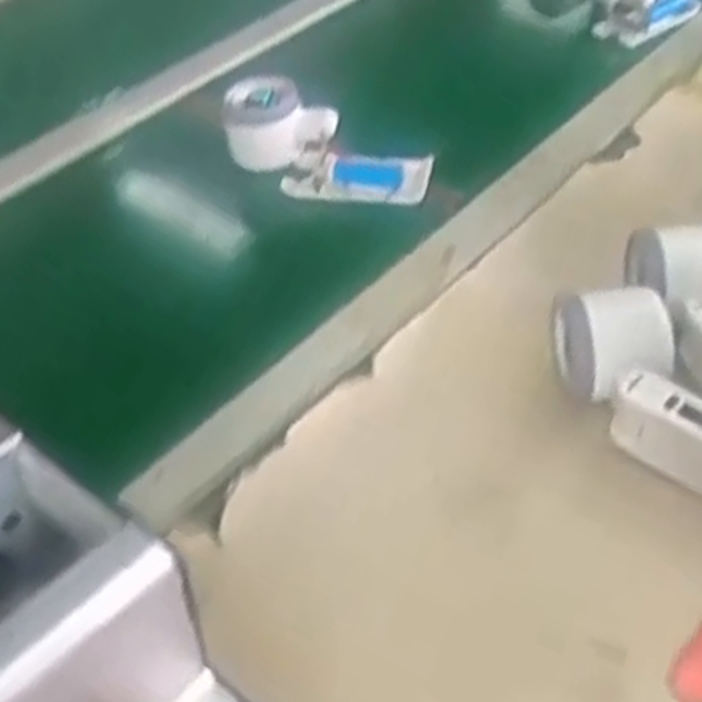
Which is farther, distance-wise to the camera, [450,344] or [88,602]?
[450,344]

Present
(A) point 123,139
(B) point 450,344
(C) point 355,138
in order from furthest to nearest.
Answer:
(C) point 355,138, (A) point 123,139, (B) point 450,344

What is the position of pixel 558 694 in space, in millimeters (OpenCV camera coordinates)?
(87, 144, 455)

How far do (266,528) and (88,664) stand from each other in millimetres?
187

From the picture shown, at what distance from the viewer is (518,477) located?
552 mm

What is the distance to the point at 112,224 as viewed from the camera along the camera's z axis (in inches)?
33.74

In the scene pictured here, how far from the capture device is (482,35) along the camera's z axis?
1115mm

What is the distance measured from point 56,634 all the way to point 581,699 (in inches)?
9.24

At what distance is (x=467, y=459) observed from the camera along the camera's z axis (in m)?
0.559

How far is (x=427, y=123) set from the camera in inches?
49.71

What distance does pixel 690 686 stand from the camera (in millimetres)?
235

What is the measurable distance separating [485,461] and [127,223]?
42.1cm

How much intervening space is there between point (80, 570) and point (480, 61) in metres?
0.936

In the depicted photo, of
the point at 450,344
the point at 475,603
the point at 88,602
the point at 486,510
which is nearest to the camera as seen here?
the point at 88,602

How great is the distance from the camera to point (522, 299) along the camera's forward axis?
660 mm

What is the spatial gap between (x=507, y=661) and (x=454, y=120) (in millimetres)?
884

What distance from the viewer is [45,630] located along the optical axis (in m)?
0.319

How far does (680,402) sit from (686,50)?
0.474m

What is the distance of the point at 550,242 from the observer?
68.8cm

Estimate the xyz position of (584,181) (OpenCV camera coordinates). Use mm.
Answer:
(159, -115, 713)

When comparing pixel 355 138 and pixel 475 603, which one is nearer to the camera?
pixel 475 603

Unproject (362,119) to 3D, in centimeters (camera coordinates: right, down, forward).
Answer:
(1.4, -28.9, 129.8)

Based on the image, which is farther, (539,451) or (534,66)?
(534,66)
